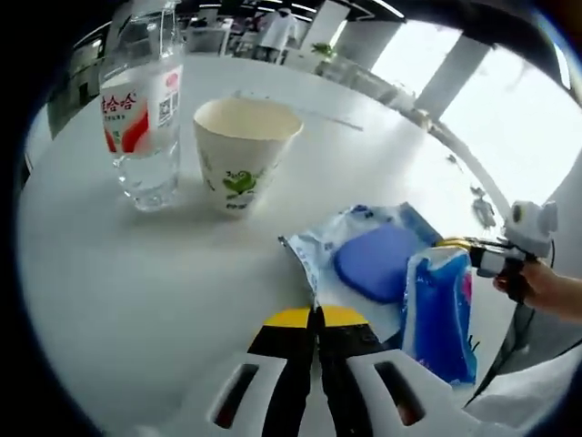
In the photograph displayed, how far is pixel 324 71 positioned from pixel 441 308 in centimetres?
320.0

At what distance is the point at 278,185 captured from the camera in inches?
7.75

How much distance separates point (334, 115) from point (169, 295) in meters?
0.456

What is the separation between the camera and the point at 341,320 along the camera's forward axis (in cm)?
8.9

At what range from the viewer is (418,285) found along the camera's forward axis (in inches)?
5.78

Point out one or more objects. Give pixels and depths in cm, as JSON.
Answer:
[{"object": "blue foil packet", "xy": [441, 314], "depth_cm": 12.7}]

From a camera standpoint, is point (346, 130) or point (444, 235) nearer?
point (444, 235)

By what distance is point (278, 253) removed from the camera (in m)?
0.152

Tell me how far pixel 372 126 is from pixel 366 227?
1.334 ft

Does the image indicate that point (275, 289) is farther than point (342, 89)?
No

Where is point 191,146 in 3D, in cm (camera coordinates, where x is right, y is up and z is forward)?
(-13.9, 9.3, 18.3)

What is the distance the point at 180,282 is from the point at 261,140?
10.7 cm

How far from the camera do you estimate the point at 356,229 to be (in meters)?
0.191

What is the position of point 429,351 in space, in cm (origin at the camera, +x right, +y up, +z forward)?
(10.1, -10.7, 11.2)

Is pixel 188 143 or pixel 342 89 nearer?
pixel 188 143

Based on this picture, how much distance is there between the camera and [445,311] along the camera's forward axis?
0.126 metres

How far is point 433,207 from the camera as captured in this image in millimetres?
328

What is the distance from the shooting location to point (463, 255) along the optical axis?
0.151 m
